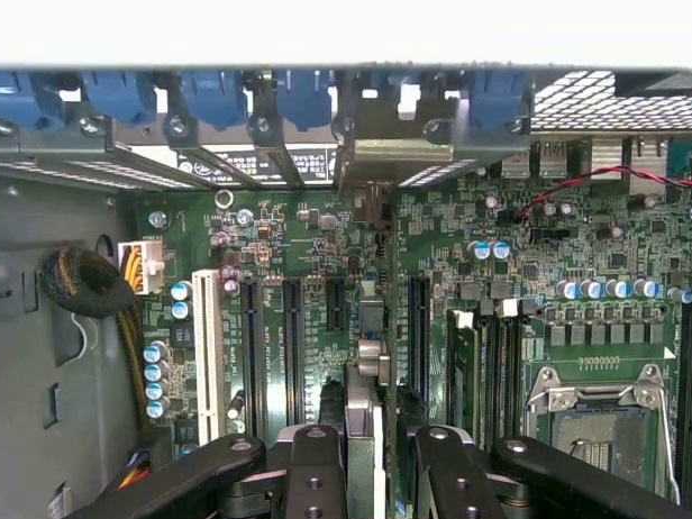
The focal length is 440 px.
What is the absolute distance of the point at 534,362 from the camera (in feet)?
0.74

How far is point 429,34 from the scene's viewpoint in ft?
0.21

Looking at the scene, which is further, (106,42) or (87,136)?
(87,136)

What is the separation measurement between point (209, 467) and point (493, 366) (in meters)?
0.17

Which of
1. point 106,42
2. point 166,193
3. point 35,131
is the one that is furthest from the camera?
point 166,193

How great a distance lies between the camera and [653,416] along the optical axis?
22.8 centimetres

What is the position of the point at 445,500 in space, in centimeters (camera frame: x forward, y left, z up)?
(7.8, -1.8, -4.3)

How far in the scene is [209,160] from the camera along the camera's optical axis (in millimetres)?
129

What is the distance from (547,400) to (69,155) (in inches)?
8.96

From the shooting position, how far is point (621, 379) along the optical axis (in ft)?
0.75

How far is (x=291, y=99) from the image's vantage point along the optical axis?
95 millimetres

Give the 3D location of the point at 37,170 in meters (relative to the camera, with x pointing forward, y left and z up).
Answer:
(0.131, 0.092, 0.027)

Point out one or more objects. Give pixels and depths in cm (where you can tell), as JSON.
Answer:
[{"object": "gpu", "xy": [366, 360]}, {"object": "processor socket", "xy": [602, 419], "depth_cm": 22.6}, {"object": "green motherboard", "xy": [317, 258], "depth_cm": 21.7}]

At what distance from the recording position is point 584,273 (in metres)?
0.22

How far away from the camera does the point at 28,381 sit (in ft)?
0.48

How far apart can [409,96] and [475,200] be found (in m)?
0.12

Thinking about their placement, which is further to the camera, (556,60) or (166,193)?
(166,193)

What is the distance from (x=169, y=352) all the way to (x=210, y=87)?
160mm
